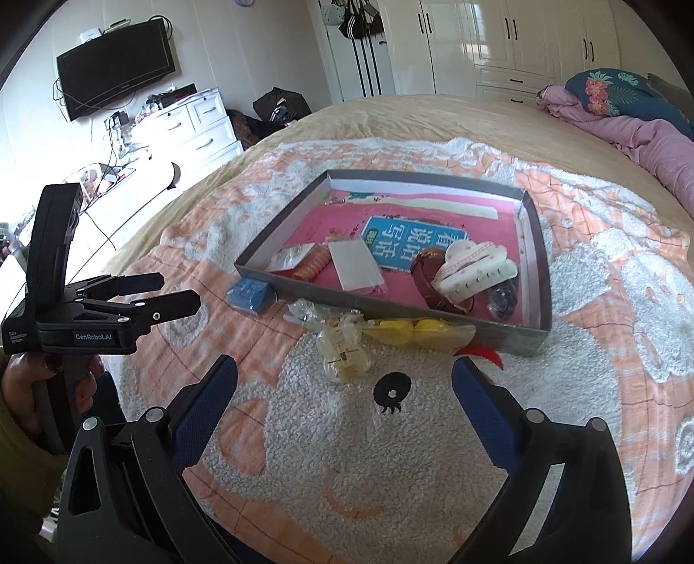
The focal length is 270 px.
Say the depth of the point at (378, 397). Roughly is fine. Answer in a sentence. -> The distance between the lens and the point at (378, 397) is 183 millimetres.
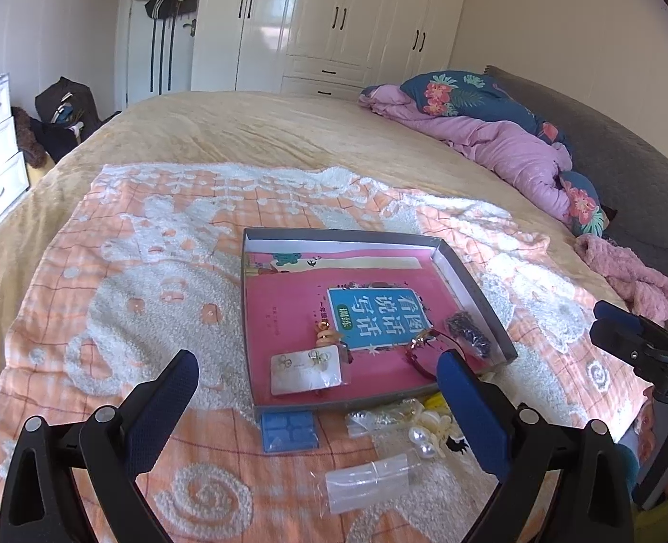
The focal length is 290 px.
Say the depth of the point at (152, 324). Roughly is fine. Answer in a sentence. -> The distance between the lens and the point at (152, 324) is 260 millimetres.
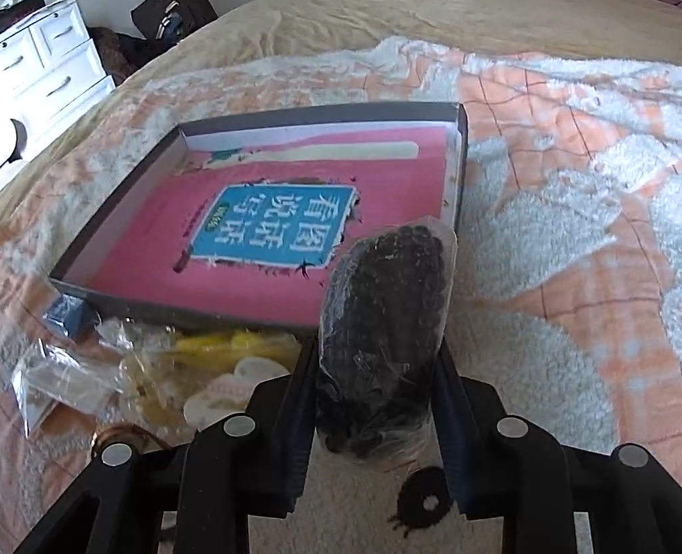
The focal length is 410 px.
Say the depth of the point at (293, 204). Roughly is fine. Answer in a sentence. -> The distance between the lens and the point at (293, 204) is 315 millimetres.
